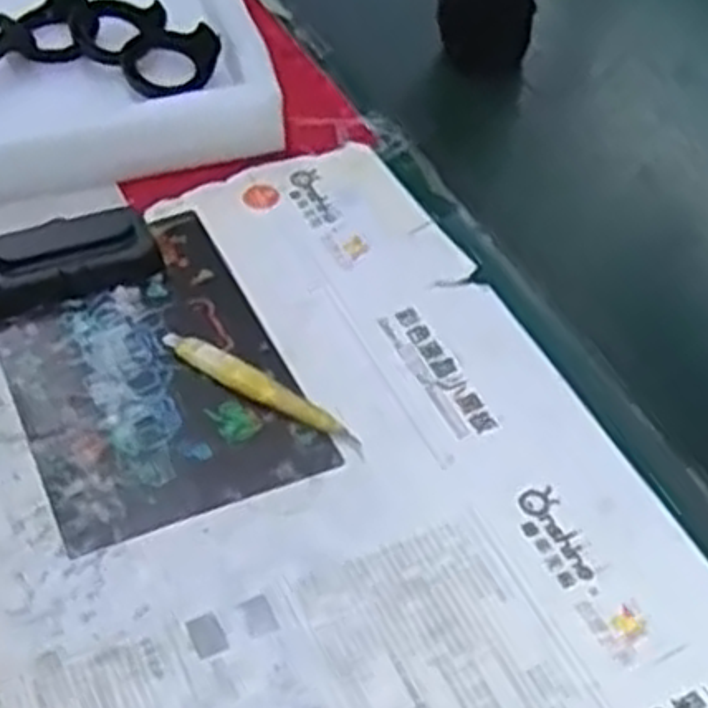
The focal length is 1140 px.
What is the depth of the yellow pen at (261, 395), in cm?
60.4
